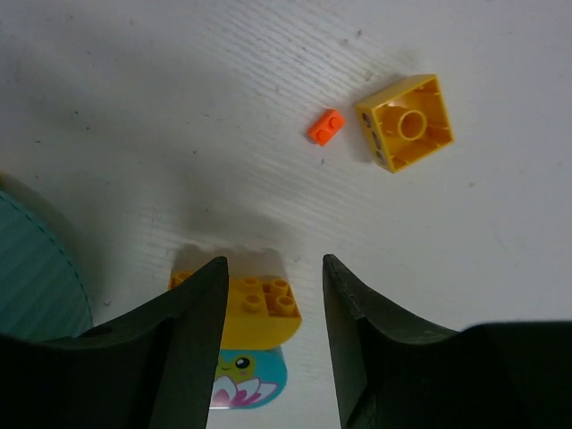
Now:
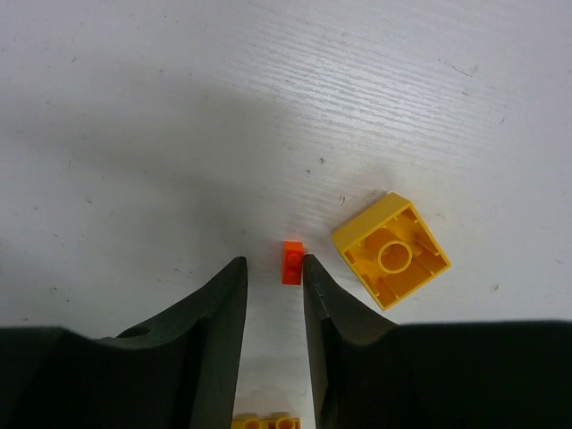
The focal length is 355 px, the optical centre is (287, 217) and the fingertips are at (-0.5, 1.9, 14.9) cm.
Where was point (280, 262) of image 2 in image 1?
[312, 124]
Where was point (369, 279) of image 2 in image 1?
[387, 143]
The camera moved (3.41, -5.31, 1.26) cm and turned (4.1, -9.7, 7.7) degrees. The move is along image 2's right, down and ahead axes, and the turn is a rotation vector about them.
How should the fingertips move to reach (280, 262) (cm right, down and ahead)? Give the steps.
Match in image 1: (312, 124)
Lens distortion: small
Corrected for the turn = (312, 124) rotated by (-4.1, 9.7, -7.7) degrees = (361, 142)
Shift in y = 142 - 262 = -120 px
Pixels from centre = 142 - 217 = -75 px
Depth = (focal length * move down - pixels from centre * move ahead) / shift = (355 * (-5.31) - (-75) * 1.26) / (-120) = (-1885.05 - (-94.5)) / (-120) = -1790.55 / (-120) = 14.9 cm
Right of the camera = (x - centre x) * depth / focal length = (280 - 287) * 14.9 / 355 = -0.3 cm
Down from the camera = (y - centre y) * depth / focal length = (262 - 217) * 14.9 / 355 = 1.9 cm
From the fingertips = (right, down, depth) - fingertips = (-0.3, 1.9, 14.9) - (-0.5, 1.9, 14.9) = (0.2, 0.0, 0.0) cm
Is that point where the fingertips would close? yes
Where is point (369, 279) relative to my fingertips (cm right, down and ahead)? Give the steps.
Match in image 1: (387, 143)
Lens distortion: small
Corrected for the turn = (387, 143) rotated by (-4.1, 9.7, -7.7) degrees = (444, 148)
Shift in y = 148 - 279 = -131 px
Pixels from centre = 148 - 217 = -69 px
Depth = (focal length * move down - pixels from centre * move ahead) / shift = (355 * (-5.31) - (-69) * 1.26) / (-131) = (-1885.05 - (-86.94)) / (-131) = -1798.11 / (-131) = 13.7 cm
Right of the camera = (x - centre x) * depth / focal length = (369 - 287) * 13.7 / 355 = 3.2 cm
Down from the camera = (y - centre y) * depth / focal length = (279 - 217) * 13.7 / 355 = 2.4 cm
From the fingertips = (right, down, depth) - fingertips = (3.2, 2.4, 13.7) - (-0.5, 1.9, 14.9) = (3.7, 0.5, -1.2) cm
Is that point where the fingertips would close? maybe
